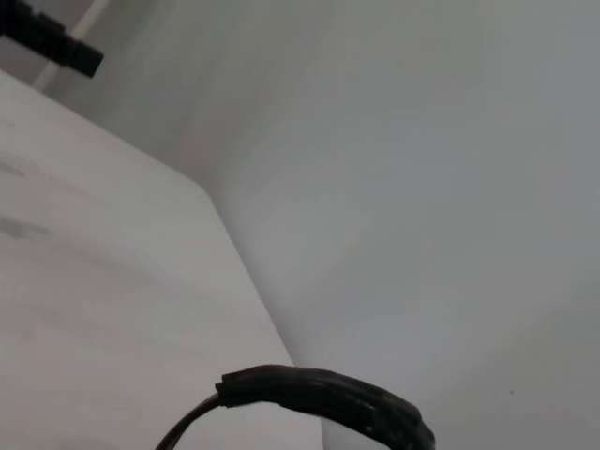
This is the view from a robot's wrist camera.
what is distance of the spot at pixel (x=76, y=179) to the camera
0.514 metres, roughly.
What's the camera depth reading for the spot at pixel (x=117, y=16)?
1.174 metres or so.
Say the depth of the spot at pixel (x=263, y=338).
About 0.549 metres from the camera.
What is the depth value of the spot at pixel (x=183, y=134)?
Estimated at 0.864 metres.
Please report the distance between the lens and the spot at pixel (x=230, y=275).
Maybe 0.605 metres.
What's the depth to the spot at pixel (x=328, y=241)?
Around 0.604 metres.
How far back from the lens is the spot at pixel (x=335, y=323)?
Approximately 0.561 metres.
